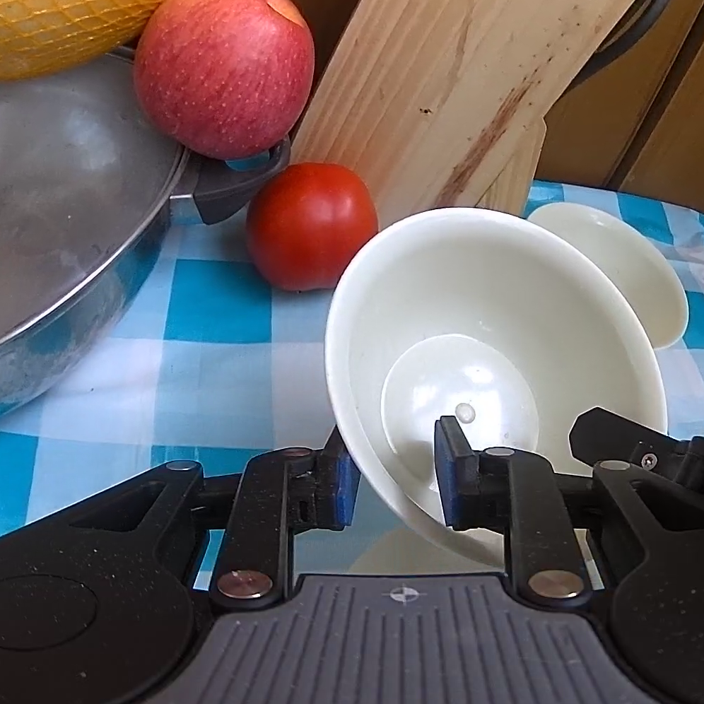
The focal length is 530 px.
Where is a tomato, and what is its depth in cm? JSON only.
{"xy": [308, 222], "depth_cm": 24.9}
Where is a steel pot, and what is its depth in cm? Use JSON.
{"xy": [6, 218], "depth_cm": 23.6}
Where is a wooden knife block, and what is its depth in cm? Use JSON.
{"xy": [477, 18], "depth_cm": 21.9}
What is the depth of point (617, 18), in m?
0.211
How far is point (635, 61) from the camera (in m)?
0.336
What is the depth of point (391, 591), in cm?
6.0
